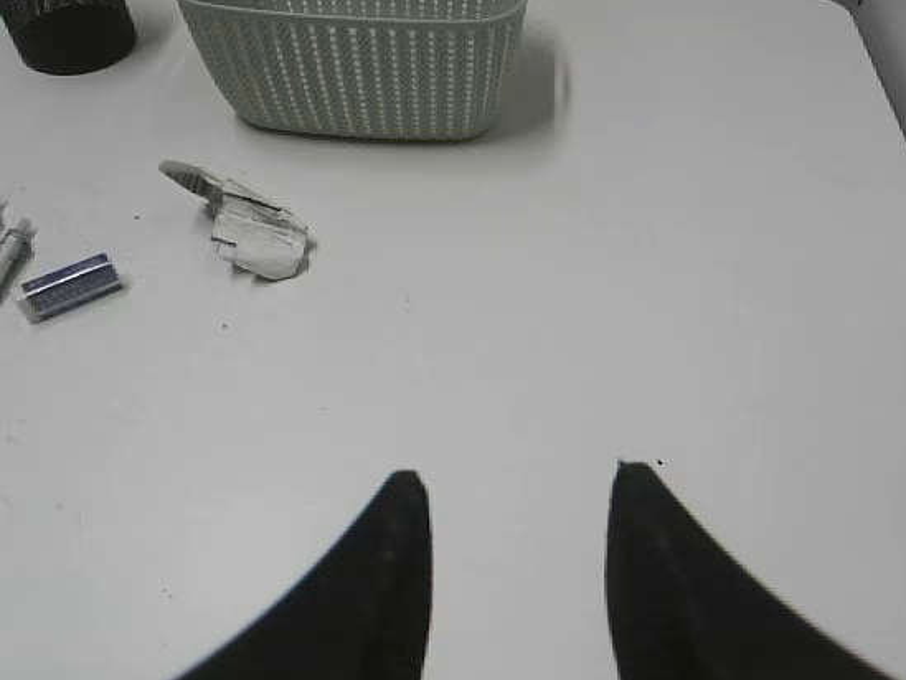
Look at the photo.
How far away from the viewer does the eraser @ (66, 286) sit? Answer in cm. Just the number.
41.2
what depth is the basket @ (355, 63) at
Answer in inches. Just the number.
18.0
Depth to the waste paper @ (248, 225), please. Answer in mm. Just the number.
454
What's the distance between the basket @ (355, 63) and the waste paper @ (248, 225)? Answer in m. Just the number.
0.109
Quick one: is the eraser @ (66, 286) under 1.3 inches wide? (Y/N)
Y
